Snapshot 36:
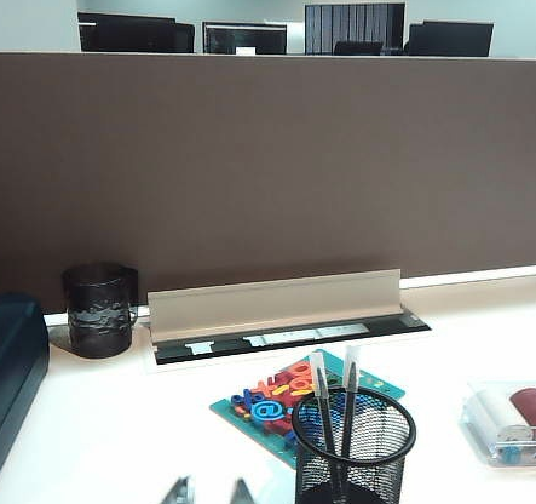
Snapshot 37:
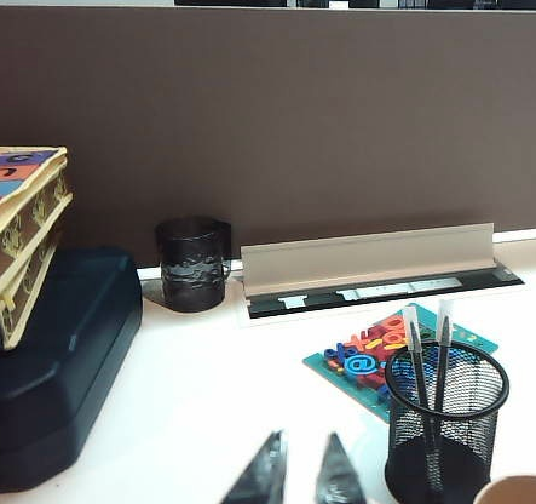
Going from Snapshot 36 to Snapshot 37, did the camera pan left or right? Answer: left
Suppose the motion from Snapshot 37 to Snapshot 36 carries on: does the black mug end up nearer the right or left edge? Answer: left
